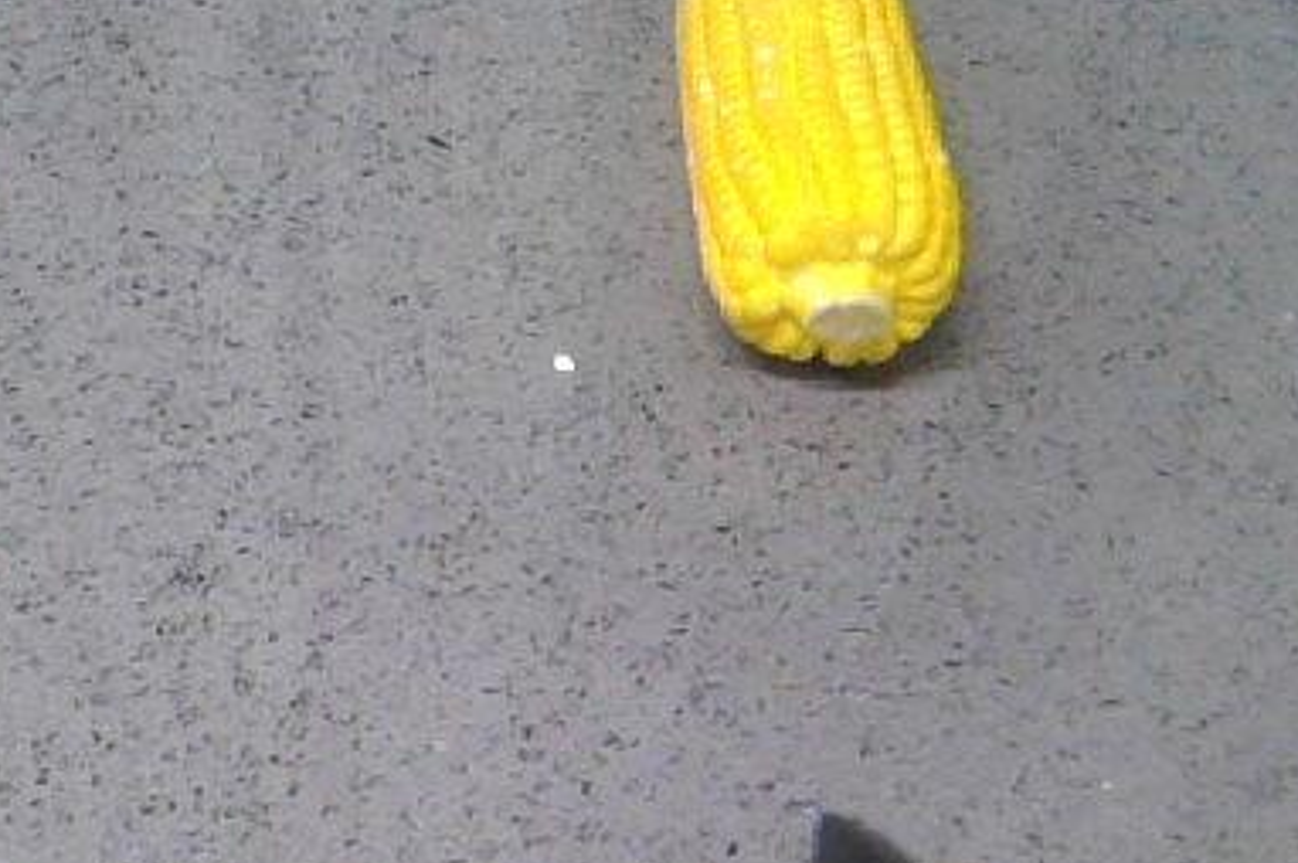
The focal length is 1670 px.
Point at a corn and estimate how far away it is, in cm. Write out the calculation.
Pixel: (817, 79)
Edges: (681, 97), (927, 63)
Apparent span = √((927 - 681)² + (97 - 63)²) = 248 px
True span ≈ 5.1 cm
Depth = focal length × true span / apparent span = 1670 × 5.1 / 248 = 34.3 cm
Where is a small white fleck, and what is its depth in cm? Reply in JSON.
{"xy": [565, 365], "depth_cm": 35.4}
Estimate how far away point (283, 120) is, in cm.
39.9
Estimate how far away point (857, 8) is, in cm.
35.4
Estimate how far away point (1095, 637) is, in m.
0.315
